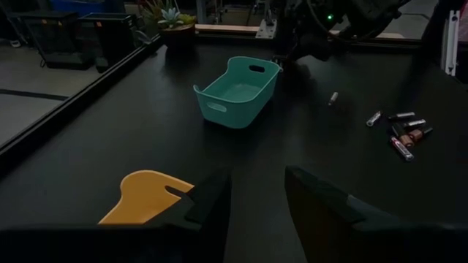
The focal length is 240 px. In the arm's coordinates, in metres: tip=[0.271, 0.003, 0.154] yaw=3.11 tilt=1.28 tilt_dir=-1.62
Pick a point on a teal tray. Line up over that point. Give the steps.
Teal tray: pixel (229, 110)
Spot straight below the gripper: below the image
Gap right in the image: about -0.016 m
Gap up in the image: about 0.224 m
Image right, in the arm's axes = (cos(yaw), sin(yaw)) = (cos(3.11), sin(3.11)) = (-1.000, 0.032)
Image up, in the arm's axes = (-sin(yaw), cos(yaw)) = (-0.032, -1.000)
Move = gap right * image right + gap up * image up = -0.016 * (-1.000, 0.032) + 0.224 * (-0.032, -1.000) = (0.009, -0.225) m
Target = tip + move = (0.271, 0.003) + (0.009, -0.225) = (0.280, -0.222) m
Distance to move = sqrt(0.009^2 + (-0.225)^2) = 0.225 m
Lined up to begin with (within 0.02 m)? 0.225 >= 0.02, so no
